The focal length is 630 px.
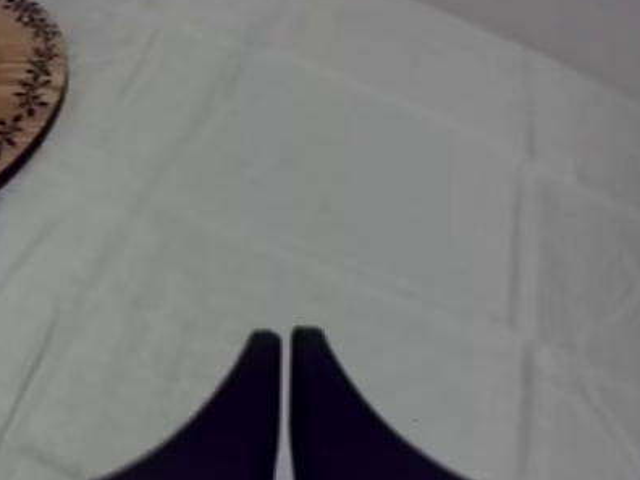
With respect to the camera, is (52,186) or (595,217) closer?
(52,186)

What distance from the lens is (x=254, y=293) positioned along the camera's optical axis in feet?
1.050

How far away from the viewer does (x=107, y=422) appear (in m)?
0.255

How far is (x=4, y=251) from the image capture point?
0.297 meters

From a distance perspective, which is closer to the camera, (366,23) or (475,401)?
(475,401)

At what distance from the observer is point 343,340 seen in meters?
0.314

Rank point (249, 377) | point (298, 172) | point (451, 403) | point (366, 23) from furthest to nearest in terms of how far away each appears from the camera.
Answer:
1. point (366, 23)
2. point (298, 172)
3. point (451, 403)
4. point (249, 377)

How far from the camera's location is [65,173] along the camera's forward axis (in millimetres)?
342

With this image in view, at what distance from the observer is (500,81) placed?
0.531m

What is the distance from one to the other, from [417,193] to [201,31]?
213 mm

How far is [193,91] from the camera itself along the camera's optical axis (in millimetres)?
416

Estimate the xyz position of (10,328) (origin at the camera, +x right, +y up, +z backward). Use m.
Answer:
(-0.146, -0.043, -0.270)

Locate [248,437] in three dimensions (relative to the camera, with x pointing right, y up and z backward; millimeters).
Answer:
(-9, -25, -76)

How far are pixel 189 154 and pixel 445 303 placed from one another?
175 mm

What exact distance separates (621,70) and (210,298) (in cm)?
50.9

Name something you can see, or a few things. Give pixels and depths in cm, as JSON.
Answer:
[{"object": "worktop", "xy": [396, 168], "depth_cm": 41.1}]

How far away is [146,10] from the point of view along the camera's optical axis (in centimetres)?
46.6

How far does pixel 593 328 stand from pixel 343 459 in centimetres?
34.1
